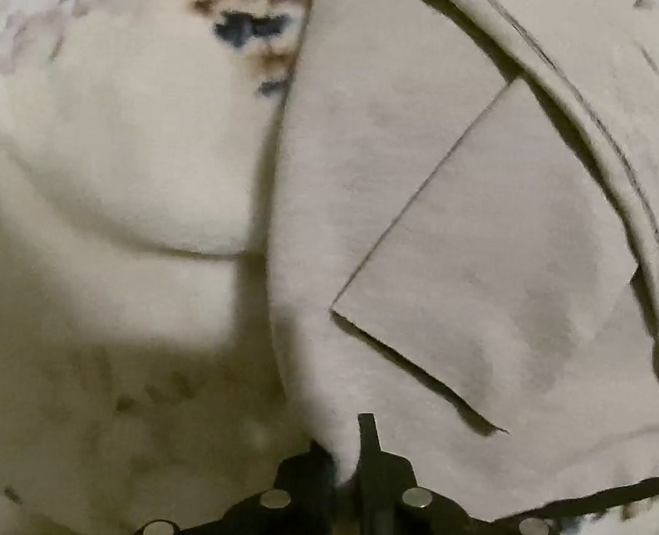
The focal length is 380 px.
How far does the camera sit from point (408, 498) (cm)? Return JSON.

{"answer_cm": 6.8}

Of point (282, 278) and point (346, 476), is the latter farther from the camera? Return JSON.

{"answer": false}

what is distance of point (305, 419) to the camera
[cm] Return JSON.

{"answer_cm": 9.7}

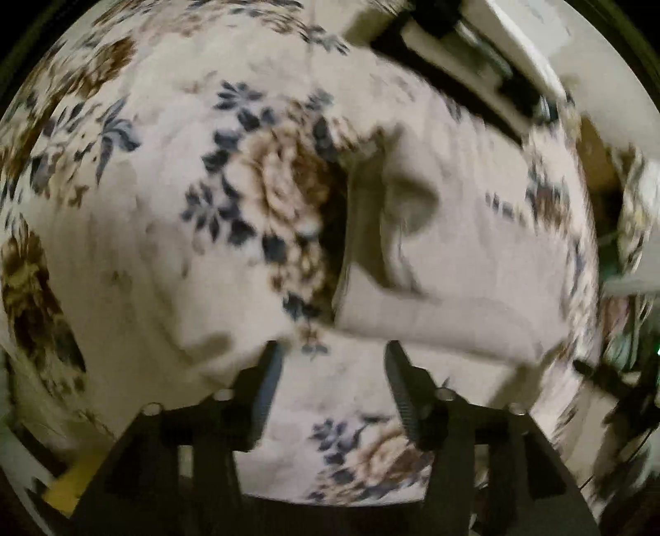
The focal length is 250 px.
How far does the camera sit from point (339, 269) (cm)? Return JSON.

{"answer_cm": 19.8}

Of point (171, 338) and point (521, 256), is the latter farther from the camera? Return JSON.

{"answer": true}

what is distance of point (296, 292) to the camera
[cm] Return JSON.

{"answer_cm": 18.7}

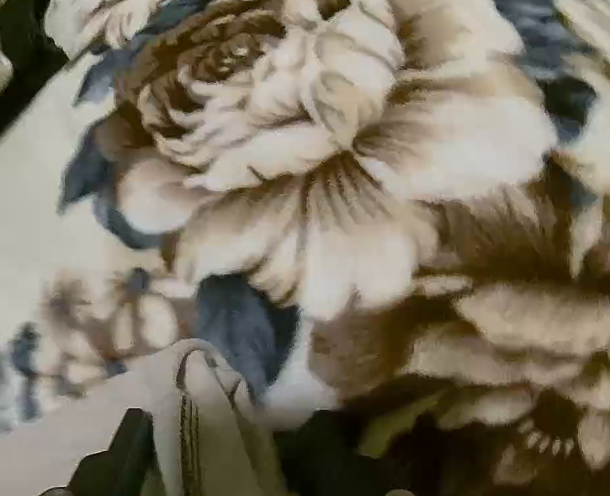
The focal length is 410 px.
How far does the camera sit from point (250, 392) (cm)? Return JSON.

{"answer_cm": 13.7}

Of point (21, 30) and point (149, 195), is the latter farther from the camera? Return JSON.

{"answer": false}

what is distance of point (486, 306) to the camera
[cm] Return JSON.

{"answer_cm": 12.3}

